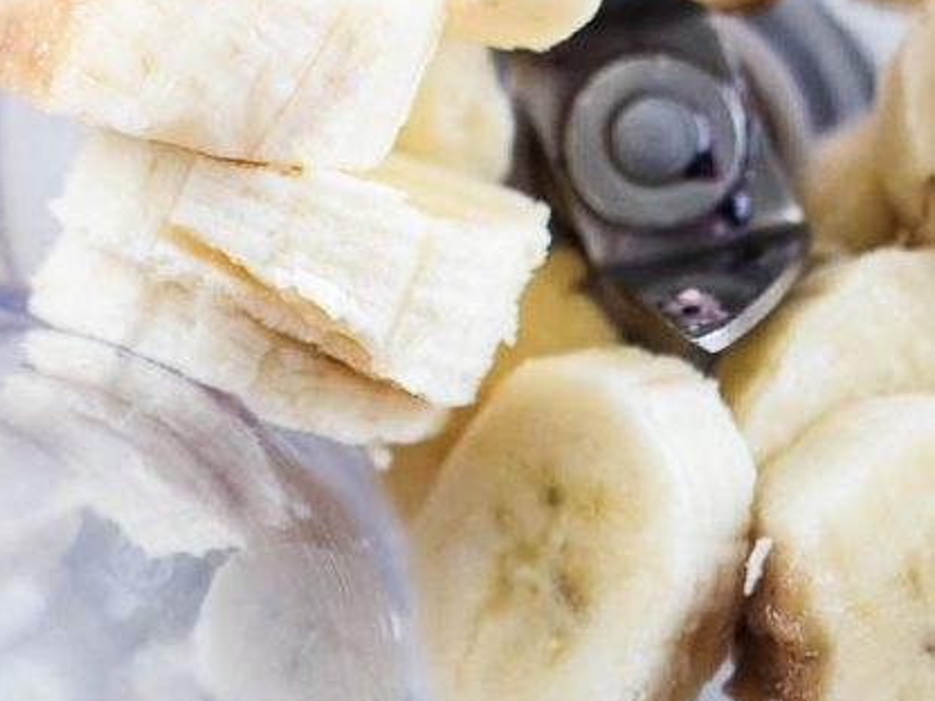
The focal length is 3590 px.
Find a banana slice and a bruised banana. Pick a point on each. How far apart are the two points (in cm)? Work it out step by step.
Banana slice: pixel (327, 255), depth ≈ 24.0 cm
Bruised banana: pixel (219, 21), depth ≈ 23.6 cm
Gap across the image ≈ 1.7 cm
Depth gap = 24.0 − 23.6 = 0.4 cm
Total distance = √(gap across the image² + depth gap²) = √(1.7² + 0.4²) = 1.7 cm
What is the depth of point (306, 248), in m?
0.240
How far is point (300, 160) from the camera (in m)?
0.239
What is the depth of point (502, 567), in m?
0.264
